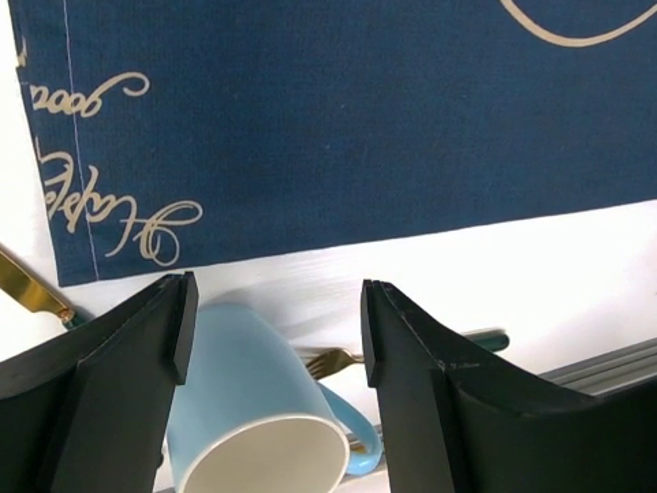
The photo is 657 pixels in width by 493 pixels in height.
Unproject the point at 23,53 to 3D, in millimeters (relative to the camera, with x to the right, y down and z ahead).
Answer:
(-127, -80, 212)

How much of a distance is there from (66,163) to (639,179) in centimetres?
38.3

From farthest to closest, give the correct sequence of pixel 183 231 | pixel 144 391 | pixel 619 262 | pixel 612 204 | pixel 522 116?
pixel 619 262, pixel 612 204, pixel 522 116, pixel 183 231, pixel 144 391

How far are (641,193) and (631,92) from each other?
0.088m

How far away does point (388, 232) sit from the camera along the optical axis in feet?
1.095

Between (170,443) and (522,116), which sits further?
(522,116)

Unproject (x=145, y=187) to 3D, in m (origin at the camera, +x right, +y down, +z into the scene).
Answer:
(-0.091, -0.029, 0.261)

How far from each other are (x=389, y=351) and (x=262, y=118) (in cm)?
17.8

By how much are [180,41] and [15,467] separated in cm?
20.9

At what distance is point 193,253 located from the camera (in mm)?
282

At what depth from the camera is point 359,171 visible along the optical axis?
30.4cm

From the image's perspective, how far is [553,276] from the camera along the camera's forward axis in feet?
1.396

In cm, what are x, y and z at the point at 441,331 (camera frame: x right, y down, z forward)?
(2.2, 1.6, 10.5)

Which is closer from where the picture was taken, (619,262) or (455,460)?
(455,460)

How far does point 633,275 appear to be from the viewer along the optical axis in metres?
0.466

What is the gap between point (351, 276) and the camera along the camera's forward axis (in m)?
0.345

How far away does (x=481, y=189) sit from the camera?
346 millimetres

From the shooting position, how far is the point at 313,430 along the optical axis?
0.269 m

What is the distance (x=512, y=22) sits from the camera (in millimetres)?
295

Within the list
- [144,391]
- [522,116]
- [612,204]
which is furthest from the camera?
[612,204]

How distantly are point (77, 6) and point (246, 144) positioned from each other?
0.097m

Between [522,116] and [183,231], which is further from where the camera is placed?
[522,116]

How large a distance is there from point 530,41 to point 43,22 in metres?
0.252
